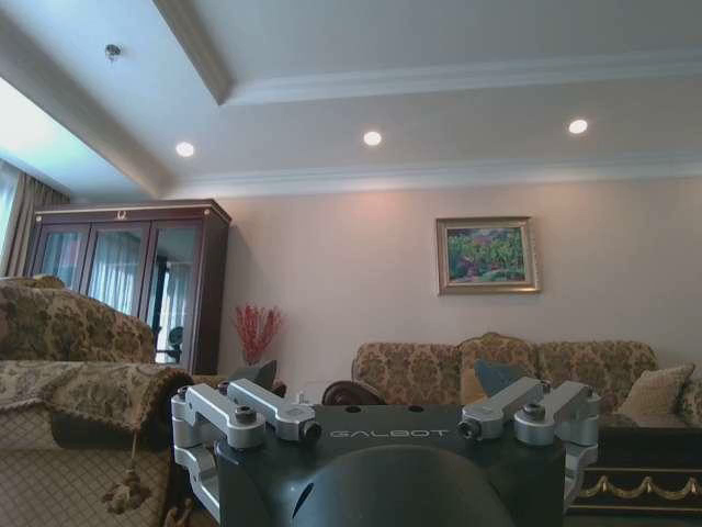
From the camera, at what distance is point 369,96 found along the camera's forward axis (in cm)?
287.6

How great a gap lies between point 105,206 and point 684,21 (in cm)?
409.9

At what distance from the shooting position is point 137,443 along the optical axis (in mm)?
1020

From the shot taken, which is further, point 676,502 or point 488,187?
point 488,187

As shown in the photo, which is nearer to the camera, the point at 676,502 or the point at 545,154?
the point at 676,502

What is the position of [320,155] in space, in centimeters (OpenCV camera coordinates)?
(-26.9, -95.5, 360.9)

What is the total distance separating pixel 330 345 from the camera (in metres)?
3.409

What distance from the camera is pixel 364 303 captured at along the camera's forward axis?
11.421ft

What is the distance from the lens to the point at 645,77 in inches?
106.26

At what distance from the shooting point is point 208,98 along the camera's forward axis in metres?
2.905

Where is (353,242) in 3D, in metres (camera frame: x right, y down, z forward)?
(0.005, -0.233, 3.644)

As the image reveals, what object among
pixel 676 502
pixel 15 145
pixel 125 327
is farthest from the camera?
pixel 15 145

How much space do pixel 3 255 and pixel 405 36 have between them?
339.8 centimetres

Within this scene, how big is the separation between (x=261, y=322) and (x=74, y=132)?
1.870 m

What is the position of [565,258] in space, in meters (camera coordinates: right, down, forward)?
(1.683, -0.090, 3.416)

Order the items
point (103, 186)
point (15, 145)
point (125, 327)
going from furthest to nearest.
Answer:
point (103, 186), point (15, 145), point (125, 327)

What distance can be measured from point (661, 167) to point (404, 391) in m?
2.824

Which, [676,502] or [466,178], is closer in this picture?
[676,502]

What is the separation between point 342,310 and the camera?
11.434ft

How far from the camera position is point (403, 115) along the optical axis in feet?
10.138

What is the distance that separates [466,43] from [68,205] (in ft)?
10.695

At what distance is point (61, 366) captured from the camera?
1.097 m

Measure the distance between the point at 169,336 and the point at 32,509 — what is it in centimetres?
219.2
